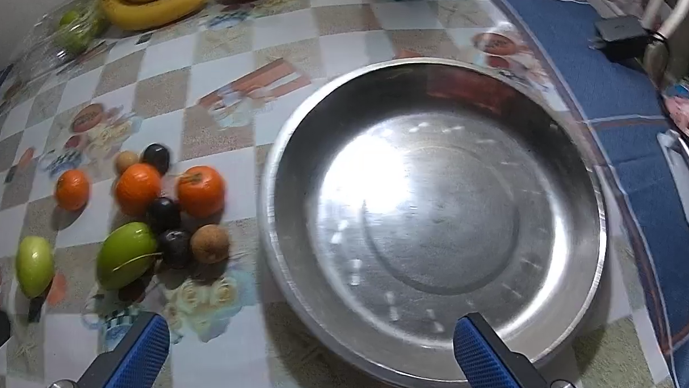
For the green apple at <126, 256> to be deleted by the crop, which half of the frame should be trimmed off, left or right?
left

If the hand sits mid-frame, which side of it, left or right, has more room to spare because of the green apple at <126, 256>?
right

